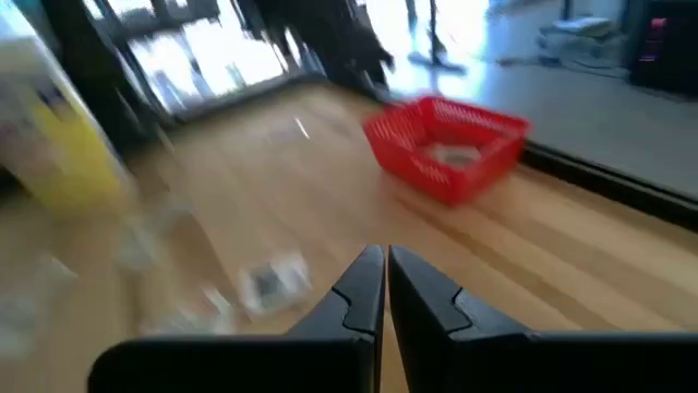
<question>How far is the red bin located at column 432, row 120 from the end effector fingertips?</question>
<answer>around 14.5 inches</answer>
